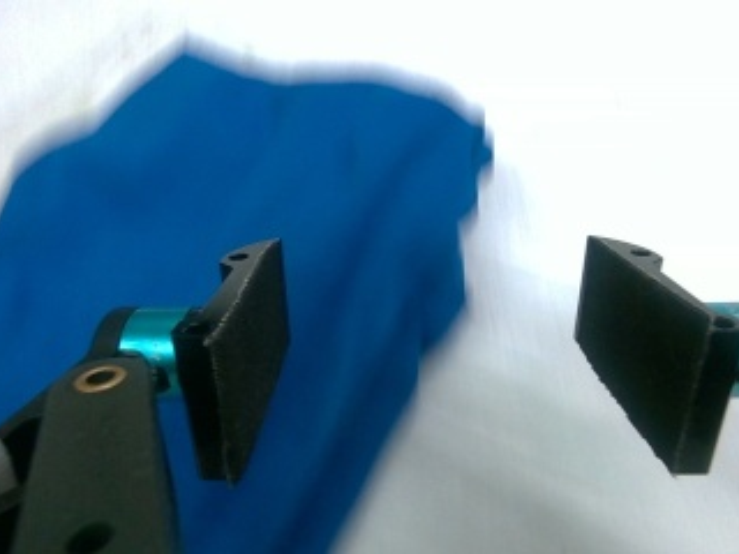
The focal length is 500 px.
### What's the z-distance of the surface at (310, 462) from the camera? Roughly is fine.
13 centimetres

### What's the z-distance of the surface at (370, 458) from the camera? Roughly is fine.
13 centimetres

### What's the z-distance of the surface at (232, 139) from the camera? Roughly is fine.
20 centimetres

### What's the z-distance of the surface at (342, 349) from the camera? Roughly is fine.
15 centimetres

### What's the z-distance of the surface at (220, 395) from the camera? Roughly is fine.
7 centimetres

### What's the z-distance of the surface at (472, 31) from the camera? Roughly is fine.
20 centimetres

